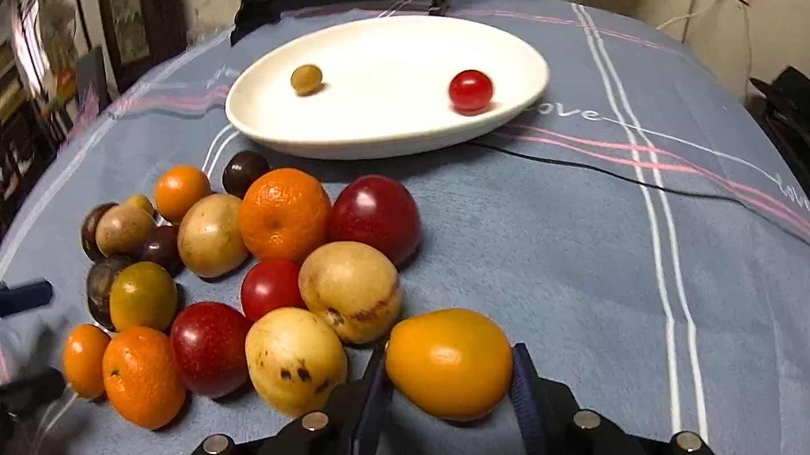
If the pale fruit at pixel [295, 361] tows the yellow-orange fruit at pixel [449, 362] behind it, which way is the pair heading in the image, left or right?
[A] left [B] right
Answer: A
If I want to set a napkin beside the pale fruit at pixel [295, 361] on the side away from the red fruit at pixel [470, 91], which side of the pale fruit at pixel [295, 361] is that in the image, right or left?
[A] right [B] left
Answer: B
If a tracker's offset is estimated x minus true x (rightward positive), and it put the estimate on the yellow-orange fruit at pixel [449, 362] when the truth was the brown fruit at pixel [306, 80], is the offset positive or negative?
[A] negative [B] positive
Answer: B
